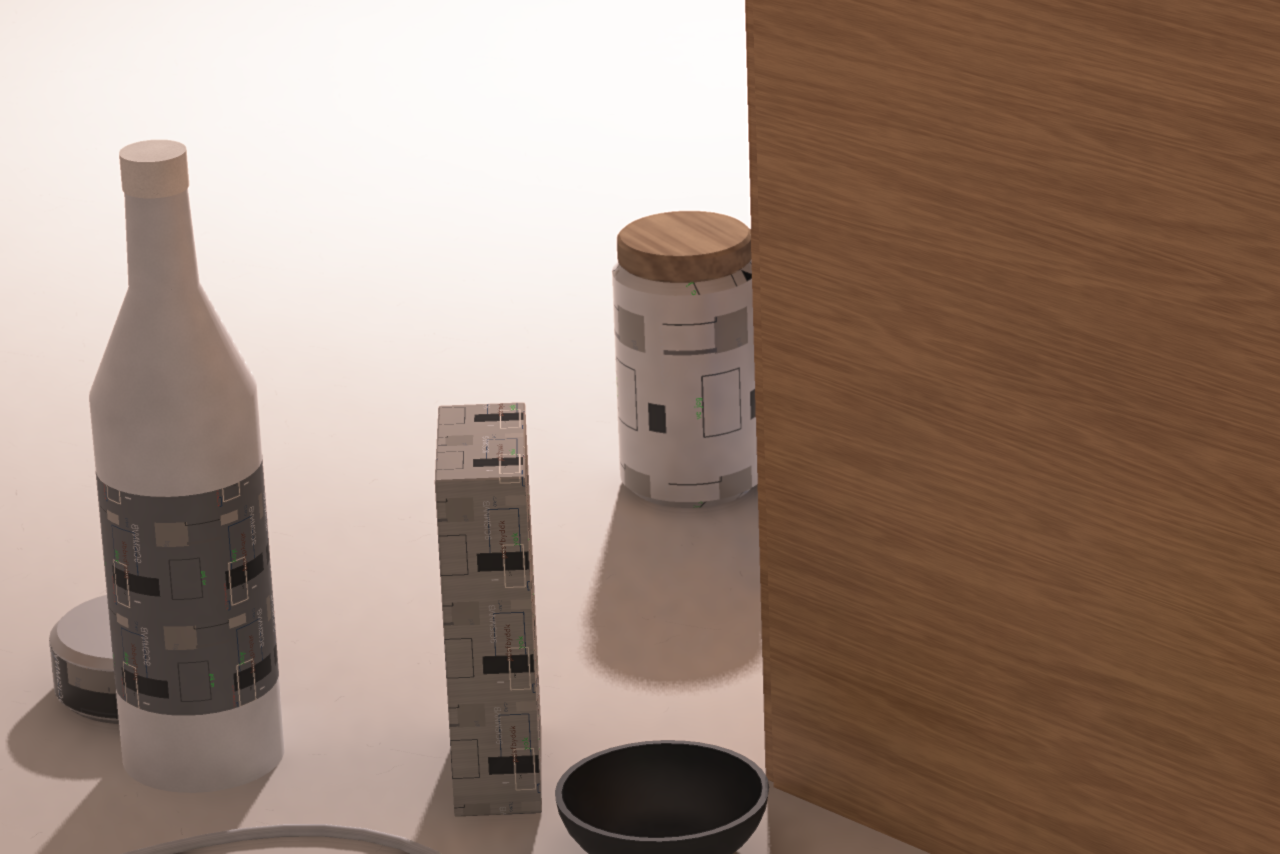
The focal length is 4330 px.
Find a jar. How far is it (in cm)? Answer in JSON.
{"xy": [685, 358], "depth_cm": 223.8}
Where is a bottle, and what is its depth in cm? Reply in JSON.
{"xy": [182, 509], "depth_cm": 194.7}
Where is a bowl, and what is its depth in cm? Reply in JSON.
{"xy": [662, 799], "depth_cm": 196.1}
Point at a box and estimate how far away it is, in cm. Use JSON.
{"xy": [488, 608], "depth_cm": 193.1}
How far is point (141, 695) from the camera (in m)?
1.991
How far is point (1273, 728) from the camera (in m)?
1.754
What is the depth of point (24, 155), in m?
2.829
